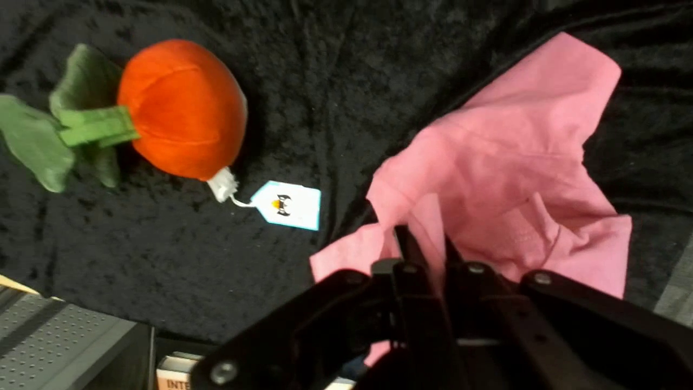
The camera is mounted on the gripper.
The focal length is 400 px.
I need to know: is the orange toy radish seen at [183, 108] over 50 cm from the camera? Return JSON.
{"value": false}
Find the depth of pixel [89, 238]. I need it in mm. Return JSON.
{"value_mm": 349}
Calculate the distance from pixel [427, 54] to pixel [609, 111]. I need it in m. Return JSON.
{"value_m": 0.12}
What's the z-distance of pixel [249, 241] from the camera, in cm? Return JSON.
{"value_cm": 32}
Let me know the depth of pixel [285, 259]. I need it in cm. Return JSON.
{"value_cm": 32}
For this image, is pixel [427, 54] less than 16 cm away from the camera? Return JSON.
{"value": false}
